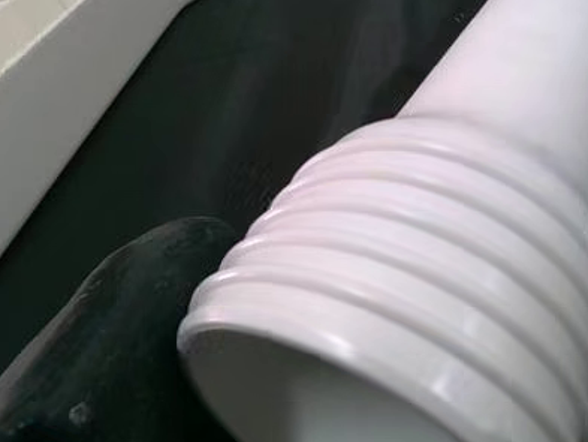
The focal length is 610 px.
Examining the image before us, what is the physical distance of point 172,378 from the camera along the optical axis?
71 mm

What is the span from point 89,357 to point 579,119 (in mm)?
74

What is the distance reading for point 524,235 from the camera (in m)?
0.060

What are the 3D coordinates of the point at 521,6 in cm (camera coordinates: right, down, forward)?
(4.3, -4.0, 10.7)

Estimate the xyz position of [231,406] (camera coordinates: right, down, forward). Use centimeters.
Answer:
(-0.8, 2.3, 7.8)

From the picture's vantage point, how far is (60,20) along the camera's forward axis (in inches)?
7.17

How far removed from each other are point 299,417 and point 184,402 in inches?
0.60

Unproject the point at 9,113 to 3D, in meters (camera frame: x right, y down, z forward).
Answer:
(-0.070, -0.027, 0.158)

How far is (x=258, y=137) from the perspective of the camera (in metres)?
0.151

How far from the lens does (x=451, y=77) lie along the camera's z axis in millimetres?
95

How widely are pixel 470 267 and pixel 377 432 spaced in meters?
0.031

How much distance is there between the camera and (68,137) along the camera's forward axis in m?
0.176

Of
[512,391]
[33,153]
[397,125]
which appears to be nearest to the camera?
[512,391]

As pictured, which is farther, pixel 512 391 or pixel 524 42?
pixel 524 42

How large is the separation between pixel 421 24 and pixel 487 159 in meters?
0.112

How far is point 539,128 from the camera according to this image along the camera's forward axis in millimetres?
81

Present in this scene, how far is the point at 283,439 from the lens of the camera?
79mm

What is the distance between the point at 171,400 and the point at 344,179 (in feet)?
0.103

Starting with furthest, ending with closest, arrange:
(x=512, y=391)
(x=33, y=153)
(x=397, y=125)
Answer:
(x=33, y=153)
(x=397, y=125)
(x=512, y=391)

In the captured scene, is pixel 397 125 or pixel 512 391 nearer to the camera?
pixel 512 391

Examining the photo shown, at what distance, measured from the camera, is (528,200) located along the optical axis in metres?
0.063

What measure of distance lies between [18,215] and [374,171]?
11.7 centimetres

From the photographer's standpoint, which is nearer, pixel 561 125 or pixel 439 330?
pixel 439 330
